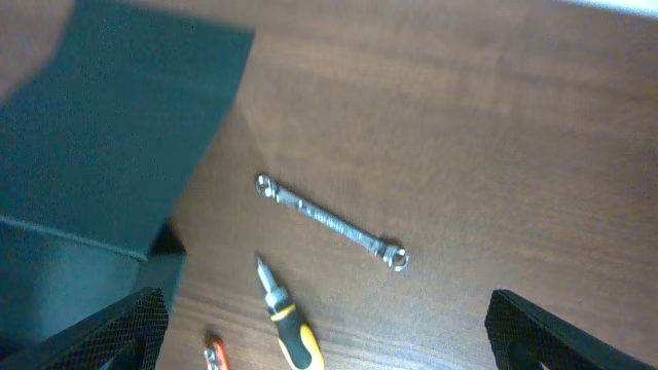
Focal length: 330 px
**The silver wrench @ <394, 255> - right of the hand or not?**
yep

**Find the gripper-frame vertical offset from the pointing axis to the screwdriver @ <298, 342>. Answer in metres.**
0.177 m down

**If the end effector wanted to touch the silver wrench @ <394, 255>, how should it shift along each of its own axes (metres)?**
0.066 m to the right; 0.130 m down; 0.199 m forward

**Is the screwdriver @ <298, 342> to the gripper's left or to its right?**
left

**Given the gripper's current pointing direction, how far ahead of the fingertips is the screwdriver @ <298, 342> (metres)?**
about 0.135 m

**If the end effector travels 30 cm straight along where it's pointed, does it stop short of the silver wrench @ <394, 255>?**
nope

